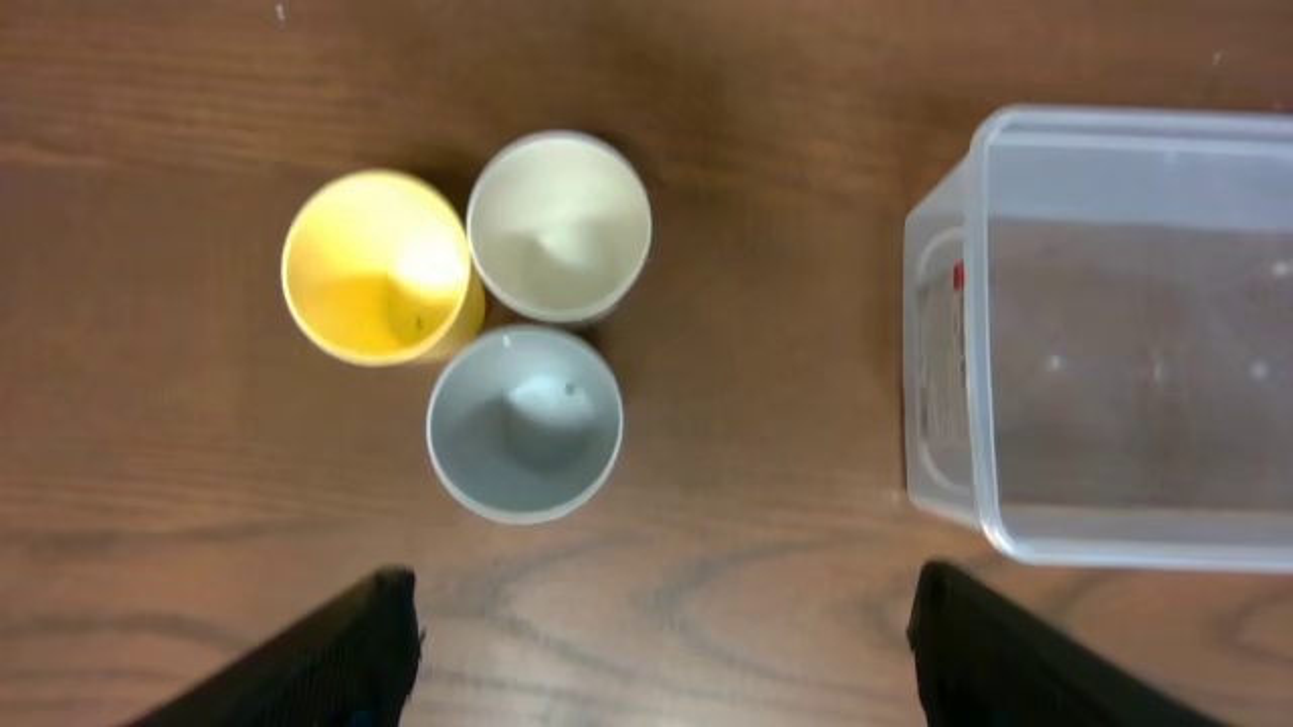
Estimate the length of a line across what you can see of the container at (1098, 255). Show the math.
Real size: about 18.4 cm
Opposite edges: (1098, 110), (1098, 564)
Size in pixels = 564 - 110 = 454 px
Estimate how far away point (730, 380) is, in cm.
34.9
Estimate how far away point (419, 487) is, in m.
0.334
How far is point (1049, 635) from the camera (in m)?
0.069
